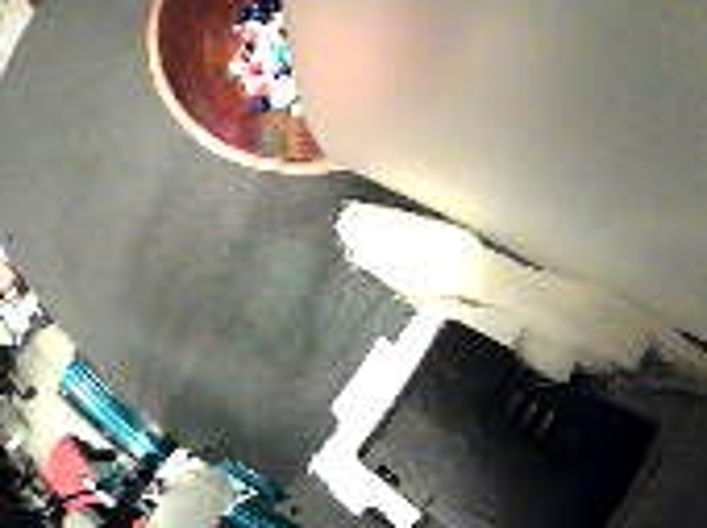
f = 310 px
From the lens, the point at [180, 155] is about 10 in away.
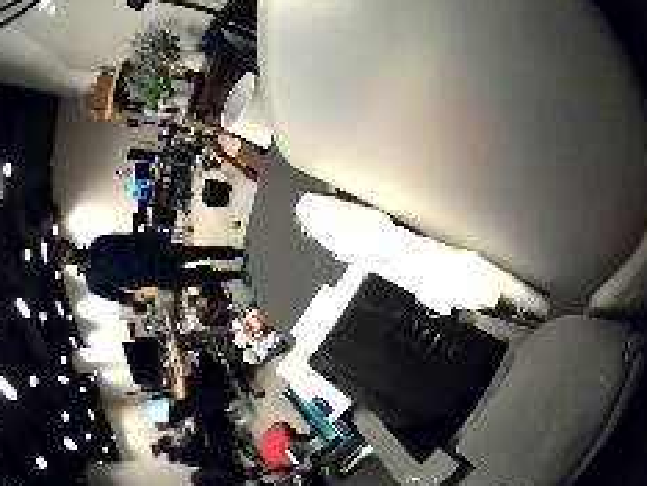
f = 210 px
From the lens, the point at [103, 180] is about 123 in away.
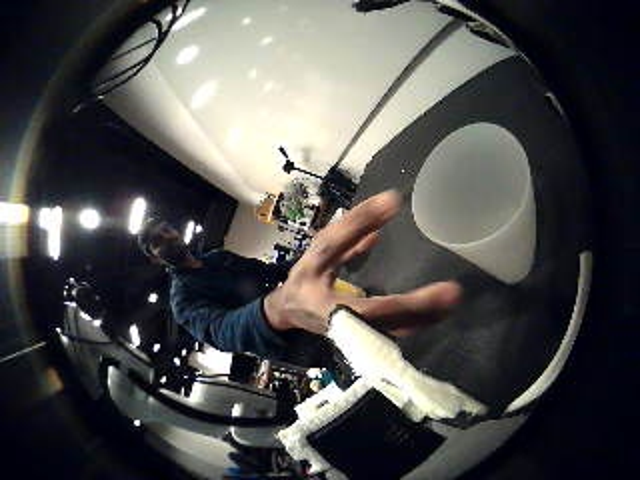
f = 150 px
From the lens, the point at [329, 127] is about 29 in away.
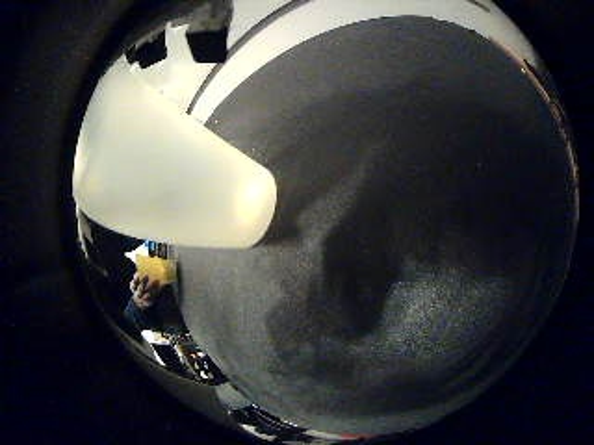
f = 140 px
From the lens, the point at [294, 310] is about 3 in away.
